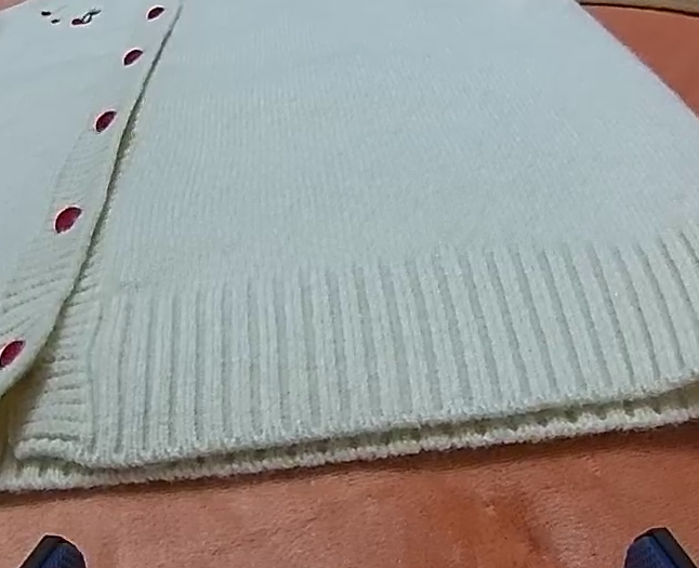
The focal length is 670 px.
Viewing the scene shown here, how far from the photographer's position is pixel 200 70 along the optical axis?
0.32 metres

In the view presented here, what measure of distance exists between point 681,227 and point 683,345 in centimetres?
4.2

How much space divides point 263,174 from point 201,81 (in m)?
0.10

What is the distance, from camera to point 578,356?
6.15 inches

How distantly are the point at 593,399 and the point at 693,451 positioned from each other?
36 millimetres

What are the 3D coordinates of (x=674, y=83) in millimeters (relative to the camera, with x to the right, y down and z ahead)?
(161, -104, 298)

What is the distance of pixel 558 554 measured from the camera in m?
0.14

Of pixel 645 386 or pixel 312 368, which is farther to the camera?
pixel 312 368

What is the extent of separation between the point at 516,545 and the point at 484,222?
95 mm

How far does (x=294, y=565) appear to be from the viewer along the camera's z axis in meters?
0.15

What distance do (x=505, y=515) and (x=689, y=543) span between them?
46 millimetres

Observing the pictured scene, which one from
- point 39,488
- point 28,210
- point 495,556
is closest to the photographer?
point 495,556

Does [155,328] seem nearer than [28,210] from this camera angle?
Yes

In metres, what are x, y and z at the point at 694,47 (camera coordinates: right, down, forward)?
(0.194, -0.140, 0.329)

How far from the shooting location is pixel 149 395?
0.17m

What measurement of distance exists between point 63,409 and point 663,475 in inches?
6.28

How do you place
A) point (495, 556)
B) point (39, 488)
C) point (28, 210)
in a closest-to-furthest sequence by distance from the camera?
point (495, 556)
point (39, 488)
point (28, 210)

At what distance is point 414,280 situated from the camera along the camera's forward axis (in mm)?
184

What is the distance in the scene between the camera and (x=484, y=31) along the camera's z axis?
297mm

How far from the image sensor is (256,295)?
7.44 inches

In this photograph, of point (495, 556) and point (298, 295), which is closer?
point (495, 556)

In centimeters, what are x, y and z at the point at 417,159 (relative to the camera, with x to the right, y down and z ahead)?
(2.3, -4.3, 22.6)

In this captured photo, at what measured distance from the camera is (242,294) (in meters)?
0.19
